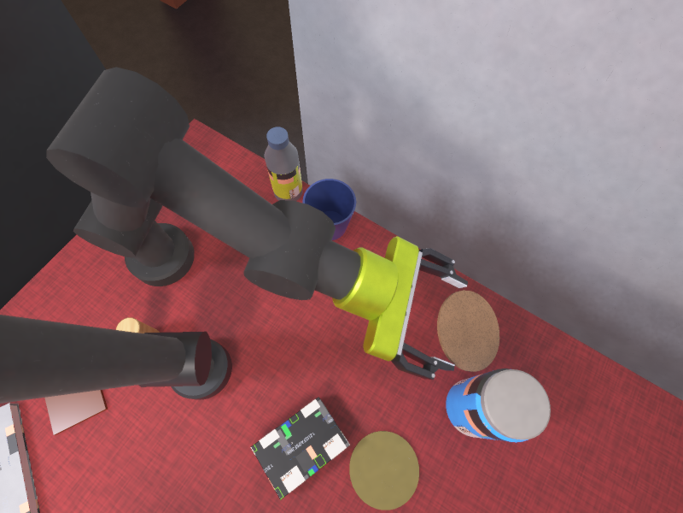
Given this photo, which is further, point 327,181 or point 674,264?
point 674,264

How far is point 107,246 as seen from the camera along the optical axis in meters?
0.505

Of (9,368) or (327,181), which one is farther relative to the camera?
(327,181)

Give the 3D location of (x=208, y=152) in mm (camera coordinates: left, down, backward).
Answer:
(243, -190, -723)

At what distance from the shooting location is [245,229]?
363 millimetres

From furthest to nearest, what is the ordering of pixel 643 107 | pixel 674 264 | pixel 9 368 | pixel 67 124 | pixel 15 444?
pixel 674 264 → pixel 643 107 → pixel 15 444 → pixel 67 124 → pixel 9 368

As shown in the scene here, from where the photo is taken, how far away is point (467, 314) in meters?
0.510

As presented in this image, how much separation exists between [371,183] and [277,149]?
68.1 cm

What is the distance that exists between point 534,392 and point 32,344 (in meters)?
0.444

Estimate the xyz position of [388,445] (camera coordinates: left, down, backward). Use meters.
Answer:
(-0.064, 0.257, -0.540)

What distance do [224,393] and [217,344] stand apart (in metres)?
0.073

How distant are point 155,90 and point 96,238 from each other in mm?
258

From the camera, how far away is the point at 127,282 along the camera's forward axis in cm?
62.6

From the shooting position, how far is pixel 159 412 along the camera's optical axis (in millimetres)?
554

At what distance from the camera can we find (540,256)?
1.033 metres

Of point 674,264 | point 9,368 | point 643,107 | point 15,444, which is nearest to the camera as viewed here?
point 9,368

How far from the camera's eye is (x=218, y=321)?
1.984ft

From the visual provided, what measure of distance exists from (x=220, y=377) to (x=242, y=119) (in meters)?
1.544

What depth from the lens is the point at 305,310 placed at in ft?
2.014

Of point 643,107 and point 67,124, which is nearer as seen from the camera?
point 67,124

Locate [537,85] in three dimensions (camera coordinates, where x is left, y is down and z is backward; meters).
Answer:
(-0.332, -0.289, -0.670)

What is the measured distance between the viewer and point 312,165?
1.340 meters

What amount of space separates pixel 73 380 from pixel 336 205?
0.467m
